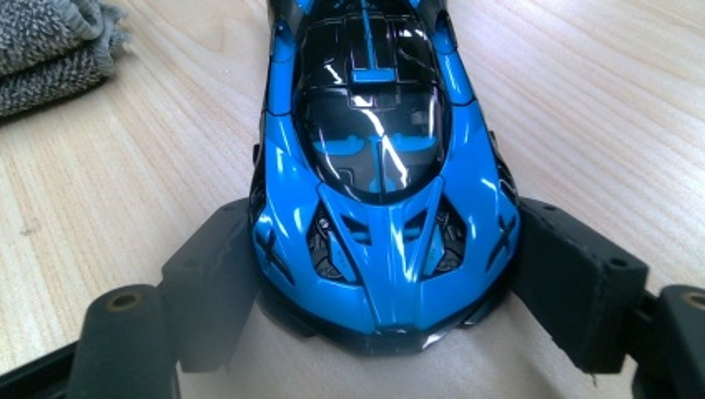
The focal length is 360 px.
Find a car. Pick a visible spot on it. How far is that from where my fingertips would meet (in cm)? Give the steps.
Where the fingertips would meet: pixel (380, 220), depth ≈ 11.2 cm
Car: pixel (384, 220), depth ≈ 7.7 cm
Ahead = object depth - fingertip depth = 7.7 - 11.2 = -3.5 cm
Right of the fingertips ≈ -0.2 cm
Down from the fingertips ≈ -0.2 cm
Distance = √(ahead² + right² + down²) = √((-3.5)² + (-0.2)² + (-0.2)²) = 3.5 cm
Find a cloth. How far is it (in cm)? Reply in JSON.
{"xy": [62, 37], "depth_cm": 12.2}
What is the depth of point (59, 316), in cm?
9.9
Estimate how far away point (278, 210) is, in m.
0.078
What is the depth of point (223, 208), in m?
0.086
